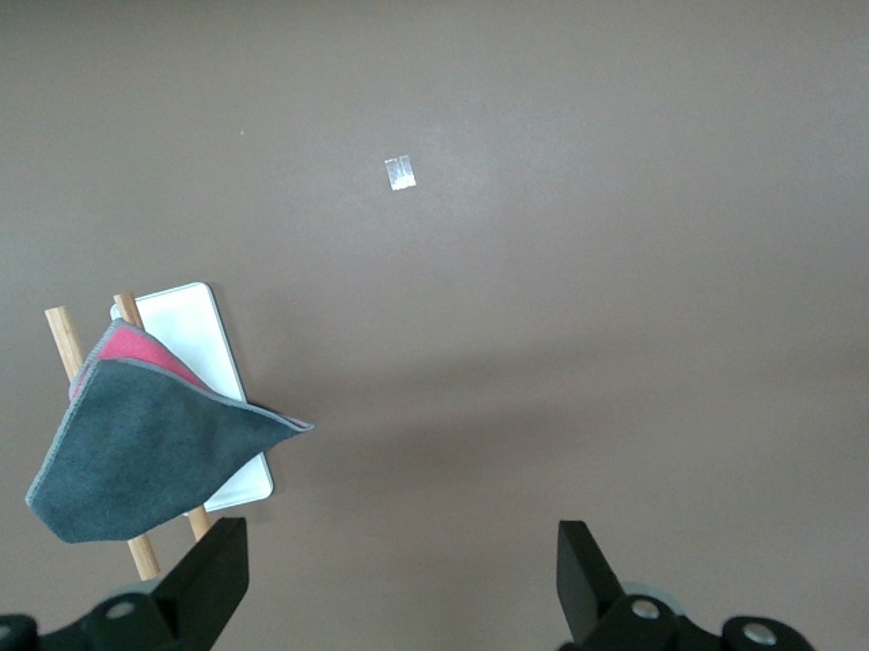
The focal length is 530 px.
Input: How far is the cloth at [150, 441] from me, looking through this camera? I need it in mm. Roughly is fine. Leave out the unit.
Output: 441
Input: Align with the cloth at [150, 441]: left or right?
Output: left
